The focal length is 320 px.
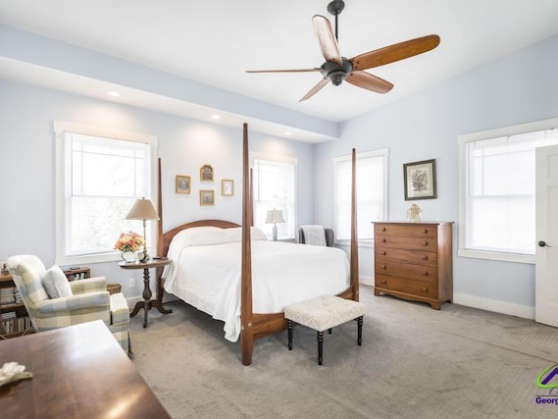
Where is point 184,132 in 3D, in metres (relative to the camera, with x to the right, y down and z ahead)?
(-1.40, -1.14, 4.74)

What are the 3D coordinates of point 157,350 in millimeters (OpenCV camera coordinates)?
(-1117, 1300, 2921)

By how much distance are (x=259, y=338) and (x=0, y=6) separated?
3623mm

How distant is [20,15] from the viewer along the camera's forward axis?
285cm

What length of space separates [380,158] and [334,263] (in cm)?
264

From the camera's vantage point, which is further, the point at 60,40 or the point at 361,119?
the point at 361,119

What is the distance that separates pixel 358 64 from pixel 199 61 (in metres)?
2.00

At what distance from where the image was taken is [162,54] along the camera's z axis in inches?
140

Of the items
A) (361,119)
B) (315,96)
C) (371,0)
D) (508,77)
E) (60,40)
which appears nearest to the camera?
(371,0)

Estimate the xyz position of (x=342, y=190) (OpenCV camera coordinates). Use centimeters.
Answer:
(122, -35, 605)

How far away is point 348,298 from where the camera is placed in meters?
3.63

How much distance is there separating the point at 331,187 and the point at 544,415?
461 cm

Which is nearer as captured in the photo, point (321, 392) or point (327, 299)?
point (321, 392)

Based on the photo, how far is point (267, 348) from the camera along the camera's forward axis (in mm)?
2930

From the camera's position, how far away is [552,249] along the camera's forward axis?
11.2ft

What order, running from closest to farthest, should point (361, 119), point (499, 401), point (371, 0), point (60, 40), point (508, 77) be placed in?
point (499, 401), point (371, 0), point (60, 40), point (508, 77), point (361, 119)

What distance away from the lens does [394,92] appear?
483 centimetres

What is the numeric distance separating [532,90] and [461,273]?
2.40 meters

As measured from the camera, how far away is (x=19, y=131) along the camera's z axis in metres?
3.47

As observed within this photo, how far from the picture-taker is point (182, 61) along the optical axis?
12.2ft

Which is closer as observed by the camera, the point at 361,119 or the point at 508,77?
the point at 508,77

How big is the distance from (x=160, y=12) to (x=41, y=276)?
2464 millimetres

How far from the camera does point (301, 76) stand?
13.5 ft
